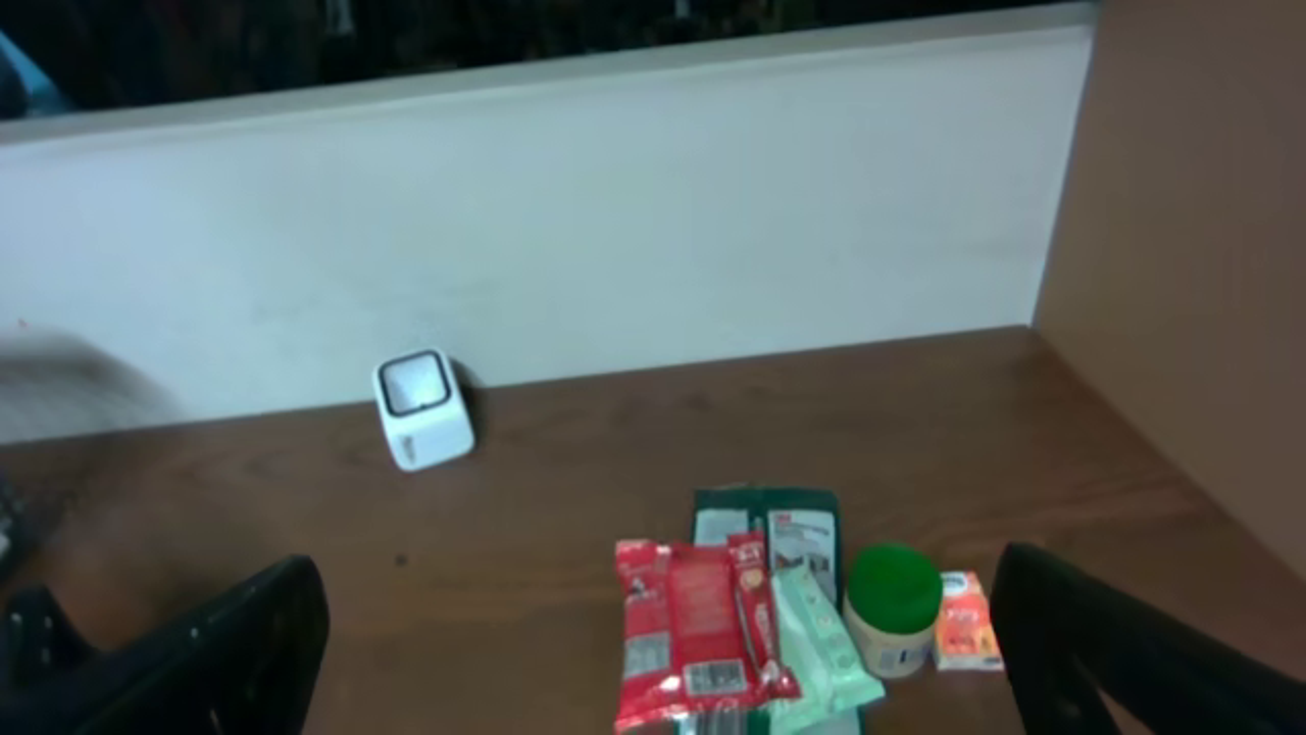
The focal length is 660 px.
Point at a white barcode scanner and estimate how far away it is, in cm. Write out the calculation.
Position in the image: (419, 397)
Opposite edges: (404, 357), (439, 462)
Apparent size = √((439 - 404)² + (462 - 357)²) = 111 px
Real size ≈ 13.1 cm
Distance from the camera = focal length · real size / apparent size = 660 · 13.1 / 111 = 77.9 cm
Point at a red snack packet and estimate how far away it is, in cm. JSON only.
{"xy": [745, 544], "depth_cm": 57.0}
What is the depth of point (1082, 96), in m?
0.701
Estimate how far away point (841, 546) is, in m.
0.615
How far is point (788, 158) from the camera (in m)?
0.717
